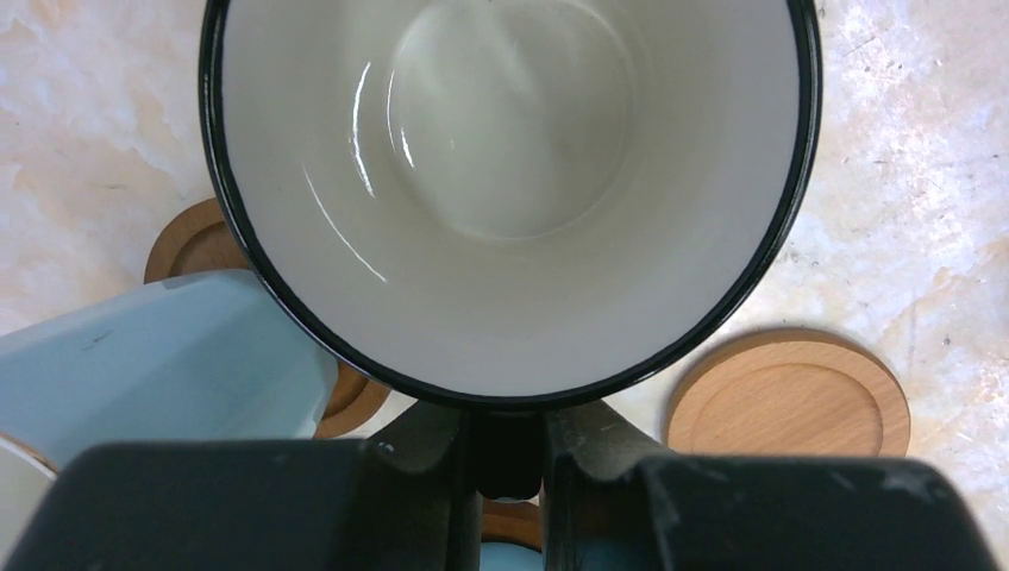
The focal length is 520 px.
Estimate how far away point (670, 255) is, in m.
0.10
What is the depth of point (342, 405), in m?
0.22
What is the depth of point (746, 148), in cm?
9.3
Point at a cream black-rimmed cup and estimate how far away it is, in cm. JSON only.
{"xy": [509, 169], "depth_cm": 16.6}
